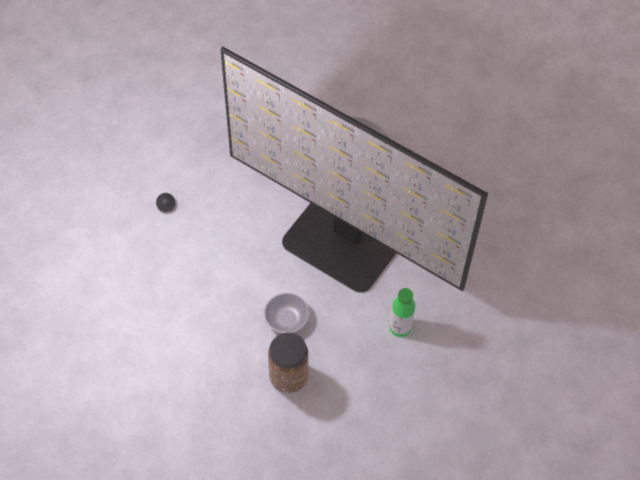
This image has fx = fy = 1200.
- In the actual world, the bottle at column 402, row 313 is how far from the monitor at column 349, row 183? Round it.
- 1 foot
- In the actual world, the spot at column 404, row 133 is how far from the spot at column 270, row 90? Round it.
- 2 feet
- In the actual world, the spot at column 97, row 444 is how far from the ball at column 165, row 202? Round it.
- 2 feet
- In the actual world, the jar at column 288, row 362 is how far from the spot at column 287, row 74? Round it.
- 3 feet
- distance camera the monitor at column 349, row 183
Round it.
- 8 feet
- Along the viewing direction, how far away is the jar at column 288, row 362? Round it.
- 7 feet
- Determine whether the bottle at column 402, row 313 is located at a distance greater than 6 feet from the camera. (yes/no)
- yes
